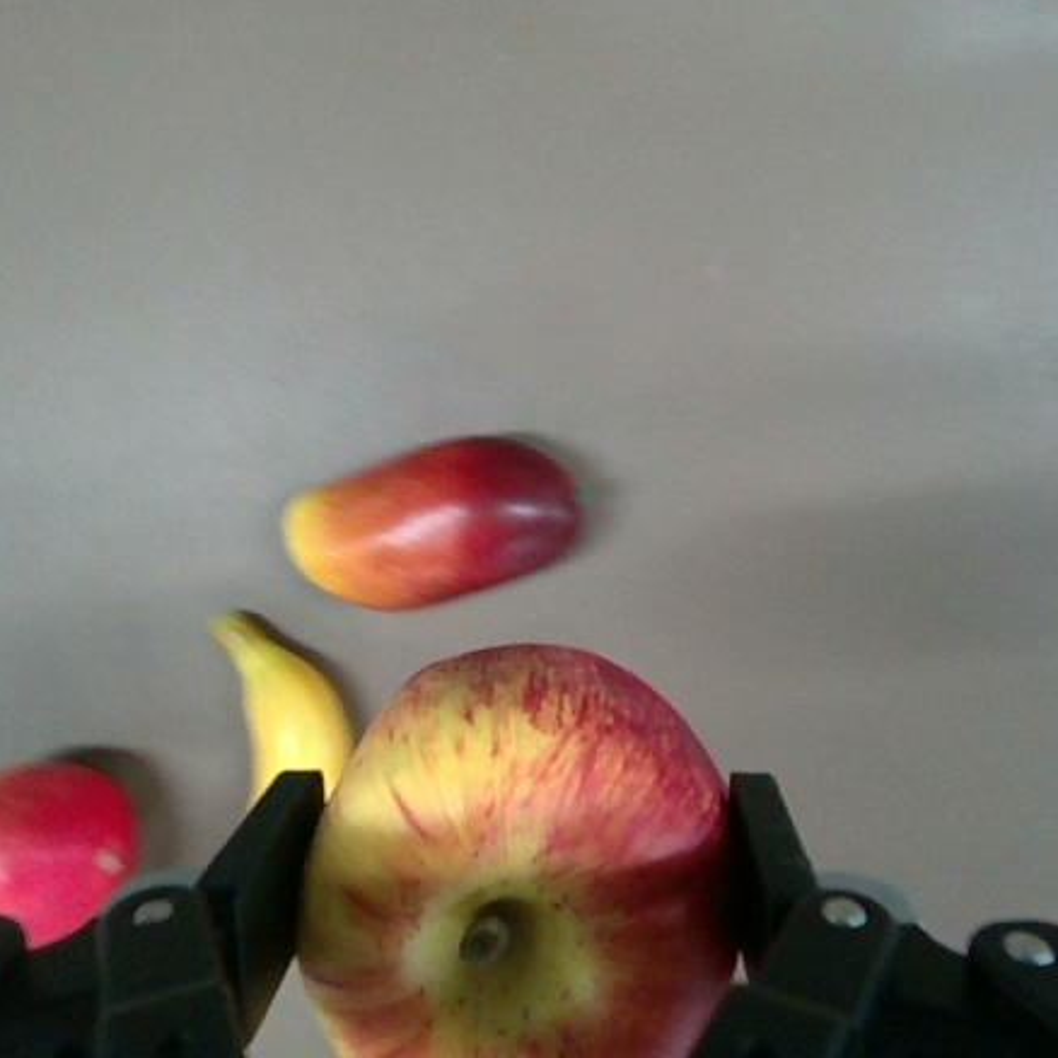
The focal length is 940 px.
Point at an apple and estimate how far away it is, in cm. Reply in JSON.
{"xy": [518, 863], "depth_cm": 12.2}
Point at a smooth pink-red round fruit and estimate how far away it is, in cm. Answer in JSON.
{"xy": [35, 846], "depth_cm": 37.3}
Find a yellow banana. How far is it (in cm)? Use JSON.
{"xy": [293, 708], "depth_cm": 39.9}
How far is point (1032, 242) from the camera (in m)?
0.399
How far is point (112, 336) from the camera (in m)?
0.413
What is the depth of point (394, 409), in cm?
41.3
